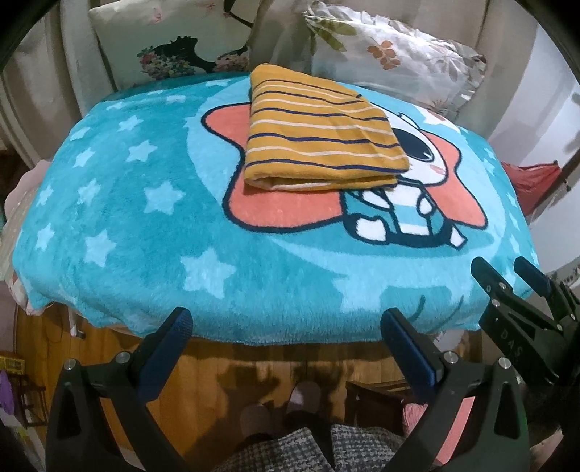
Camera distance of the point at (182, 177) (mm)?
250 mm
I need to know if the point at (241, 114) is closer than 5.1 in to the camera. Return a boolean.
false
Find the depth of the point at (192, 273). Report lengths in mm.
201 mm
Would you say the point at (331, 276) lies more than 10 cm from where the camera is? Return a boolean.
true
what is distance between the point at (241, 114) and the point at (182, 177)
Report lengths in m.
0.154 m
